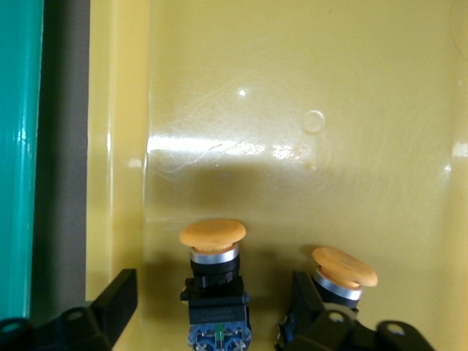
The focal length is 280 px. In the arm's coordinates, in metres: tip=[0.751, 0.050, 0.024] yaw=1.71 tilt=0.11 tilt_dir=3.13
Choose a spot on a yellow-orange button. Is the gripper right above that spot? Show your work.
Yellow-orange button: pixel (213, 275)
Going straight down, the gripper lands at: (217, 279)
Offset right in the image ≈ -0.002 m
Offset up in the image ≈ 0.003 m
Image right, in the arm's axes = (cos(yaw), sin(yaw)) = (cos(1.71), sin(1.71)) = (-0.139, 0.990)
Image up, in the arm's axes = (-sin(yaw), cos(yaw)) = (-0.990, -0.139)
Move = offset right * image right + offset up * image up = -0.002 * (-0.139, 0.990) + 0.003 * (-0.990, -0.139) = (-0.003, -0.002) m
Target = tip + move = (0.751, 0.050) + (-0.003, -0.002) = (0.748, 0.048) m
Length of the move = sqrt((-0.003)^2 + (-0.002)^2) = 0.004 m
Lined up (within 0.02 m)? 0.004 < 0.02, so yes
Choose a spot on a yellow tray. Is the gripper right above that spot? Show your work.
Yellow tray: pixel (292, 110)
Going straight down, the gripper lands at: (217, 279)
Offset right in the image ≈ 0.050 m
Offset up in the image ≈ 0.101 m
Image right, in the arm's axes = (cos(yaw), sin(yaw)) = (cos(1.71), sin(1.71)) = (-0.139, 0.990)
Image up, in the arm's axes = (-sin(yaw), cos(yaw)) = (-0.990, -0.139)
Move = offset right * image right + offset up * image up = 0.050 * (-0.139, 0.990) + 0.101 * (-0.990, -0.139) = (-0.107, 0.035) m
Target = tip + move = (0.751, 0.050) + (-0.107, 0.035) = (0.644, 0.085) m
Length of the move = sqrt((-0.107)^2 + 0.035^2) = 0.113 m
Lined up (within 0.02 m)? 0.113 >= 0.02, so no
